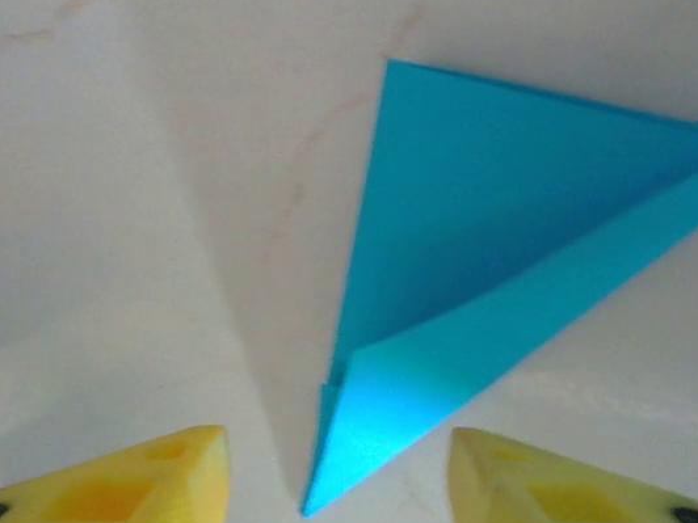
Question: From the camera, how far is the plane @ column 505, row 268?
Answer: 5.8 inches.

Question: Please compute the straight-line distance between the surface at column 482, row 483 and the plane @ column 505, row 268.
Answer: 3.2 inches.

Question: How long would a straight line from the surface at column 370, row 190 to the surface at column 646, row 332 be?
Answer: 3.4 inches.

Question: Which is closest to the camera between the surface at column 70, row 49 and the surface at column 646, row 332?
Answer: The surface at column 646, row 332.

Question: 7.5 inches — is the surface at column 398, row 74 closer than that to the camera?
Answer: Yes.

Question: Estimate how far from the lens the surface at column 370, row 190 is.
Answer: 6.2 inches.

Question: What's the spatial distance between the surface at column 398, row 74 and the surface at column 230, row 130?
Answer: 2.5 inches.

